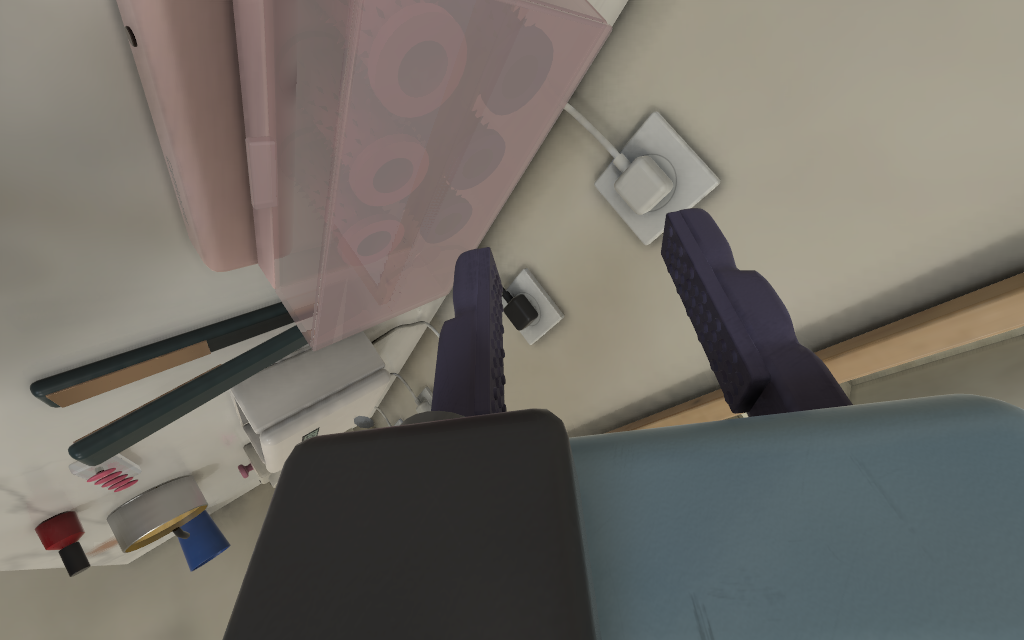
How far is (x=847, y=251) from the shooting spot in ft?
0.893

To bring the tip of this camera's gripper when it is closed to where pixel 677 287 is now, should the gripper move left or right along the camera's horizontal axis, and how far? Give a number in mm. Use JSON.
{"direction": "right", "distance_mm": 51}

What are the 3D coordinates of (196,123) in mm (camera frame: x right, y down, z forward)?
(-127, -79, 148)

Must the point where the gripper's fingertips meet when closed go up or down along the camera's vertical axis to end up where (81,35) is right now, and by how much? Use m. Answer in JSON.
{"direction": "up", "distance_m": 0.086}

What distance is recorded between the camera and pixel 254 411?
40.4 centimetres

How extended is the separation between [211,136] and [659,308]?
1.223ft

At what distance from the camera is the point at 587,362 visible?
0.486m

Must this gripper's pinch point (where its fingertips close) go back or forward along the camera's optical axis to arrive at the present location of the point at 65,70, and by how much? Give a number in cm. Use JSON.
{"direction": "forward", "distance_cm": 2.1}

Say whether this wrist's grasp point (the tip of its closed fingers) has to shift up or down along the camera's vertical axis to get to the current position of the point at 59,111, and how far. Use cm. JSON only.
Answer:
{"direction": "up", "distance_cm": 6.5}

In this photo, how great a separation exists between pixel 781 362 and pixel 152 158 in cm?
26.8

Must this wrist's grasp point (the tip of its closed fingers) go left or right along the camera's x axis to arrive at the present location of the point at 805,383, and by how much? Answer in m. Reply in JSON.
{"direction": "right", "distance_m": 0.058}

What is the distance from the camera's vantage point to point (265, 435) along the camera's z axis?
399mm

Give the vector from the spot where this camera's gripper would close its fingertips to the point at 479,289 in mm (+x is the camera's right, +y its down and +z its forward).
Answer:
(-4, 9, -17)

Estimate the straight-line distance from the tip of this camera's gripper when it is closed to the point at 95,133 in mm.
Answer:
191

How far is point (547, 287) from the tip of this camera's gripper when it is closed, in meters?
0.370

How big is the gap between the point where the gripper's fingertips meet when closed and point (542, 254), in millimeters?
359

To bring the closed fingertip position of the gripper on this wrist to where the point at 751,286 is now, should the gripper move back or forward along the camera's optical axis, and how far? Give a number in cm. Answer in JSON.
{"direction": "back", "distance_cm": 3.5}

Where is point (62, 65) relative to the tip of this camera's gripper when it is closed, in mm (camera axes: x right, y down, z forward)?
(-163, -77, 19)

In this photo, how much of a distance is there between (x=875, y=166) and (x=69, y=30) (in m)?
0.417

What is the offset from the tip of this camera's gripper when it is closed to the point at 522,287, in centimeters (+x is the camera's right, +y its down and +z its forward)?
(1.9, -2.6, 38.2)
